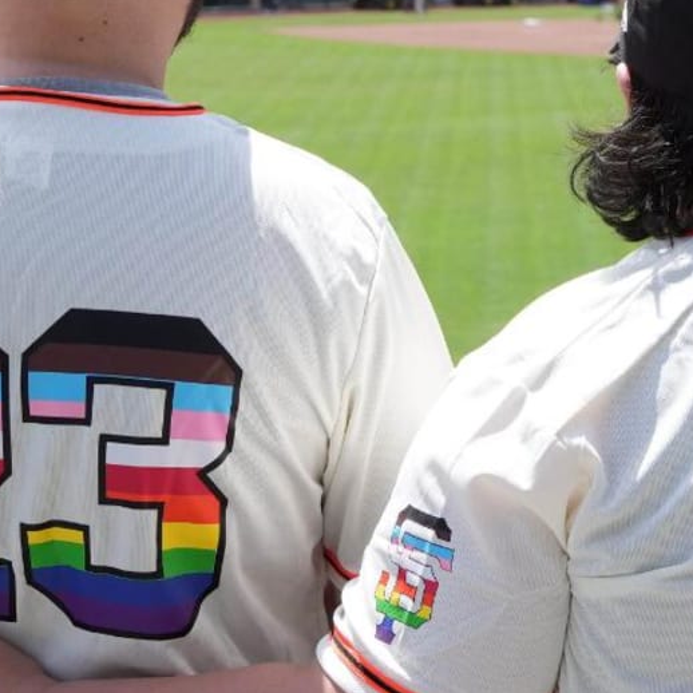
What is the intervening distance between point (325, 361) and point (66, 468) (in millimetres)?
355

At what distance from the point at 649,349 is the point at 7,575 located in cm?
90

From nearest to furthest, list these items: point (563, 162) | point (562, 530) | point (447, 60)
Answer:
1. point (562, 530)
2. point (563, 162)
3. point (447, 60)

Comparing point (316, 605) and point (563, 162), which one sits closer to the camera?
point (316, 605)

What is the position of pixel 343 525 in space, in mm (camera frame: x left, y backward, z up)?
(3, -2468, -241)

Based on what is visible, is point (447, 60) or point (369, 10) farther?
point (369, 10)

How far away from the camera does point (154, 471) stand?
7.62 feet

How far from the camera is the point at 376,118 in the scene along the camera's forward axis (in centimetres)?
2192

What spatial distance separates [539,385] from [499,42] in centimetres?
3535

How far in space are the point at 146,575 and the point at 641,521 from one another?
0.69m

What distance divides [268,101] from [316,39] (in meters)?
13.7

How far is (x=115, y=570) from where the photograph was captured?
92.8 inches

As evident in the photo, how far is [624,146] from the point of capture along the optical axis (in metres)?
2.23

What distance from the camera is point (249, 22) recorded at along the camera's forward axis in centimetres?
4482

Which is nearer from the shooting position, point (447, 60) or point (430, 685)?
point (430, 685)

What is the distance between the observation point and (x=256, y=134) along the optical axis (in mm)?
2512

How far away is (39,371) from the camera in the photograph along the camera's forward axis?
231 cm

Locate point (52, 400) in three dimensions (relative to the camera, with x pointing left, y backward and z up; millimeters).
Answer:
(369, -2312, -67)

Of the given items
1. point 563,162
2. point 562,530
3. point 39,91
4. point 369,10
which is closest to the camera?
point 562,530

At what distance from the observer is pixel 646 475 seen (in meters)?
1.99

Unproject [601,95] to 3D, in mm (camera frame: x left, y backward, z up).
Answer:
(-3620, -25168, 3560)

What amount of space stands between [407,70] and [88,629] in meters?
27.6

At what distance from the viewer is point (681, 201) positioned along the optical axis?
2165 millimetres
